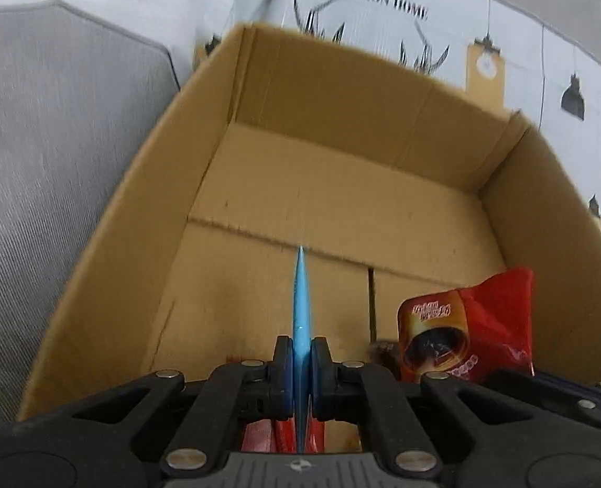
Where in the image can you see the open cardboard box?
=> 340,196
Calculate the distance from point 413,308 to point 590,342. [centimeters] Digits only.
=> 14.2
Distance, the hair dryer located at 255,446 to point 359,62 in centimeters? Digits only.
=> Not in the image.
